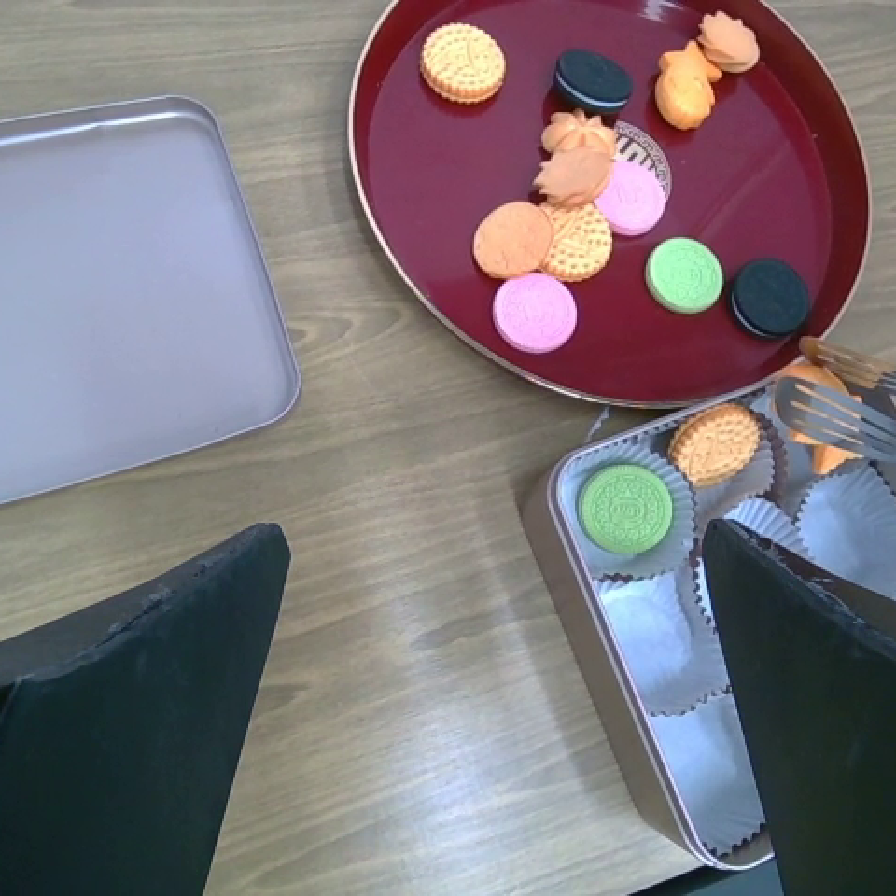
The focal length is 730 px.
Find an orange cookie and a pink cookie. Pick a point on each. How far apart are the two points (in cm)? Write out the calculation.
Orange cookie: at (514, 238), depth ≈ 37.9 cm
Pink cookie: at (534, 303), depth ≈ 37.9 cm
Difference across the image ≈ 3.6 cm
Depth difference = 37.9 − 37.9 = 0.0 cm
Distance = √(difference across the image² + depth difference²) = √(3.6² + 0.0²) = 3.6 cm
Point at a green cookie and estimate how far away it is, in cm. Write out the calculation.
Location: (626, 503)
Edges: (579, 508), (672, 508)
Size in the image = 672 − 579 = 93 px
Physical size ≈ 4.5 cm
Depth = focal length × physical size ÷ size in the image = 730 × 4.5 ÷ 93 = 35.3 cm
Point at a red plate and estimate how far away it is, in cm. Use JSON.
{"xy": [770, 178], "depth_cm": 43.7}
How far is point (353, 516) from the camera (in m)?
0.35
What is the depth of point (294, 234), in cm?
37.5
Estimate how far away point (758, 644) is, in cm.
11.9
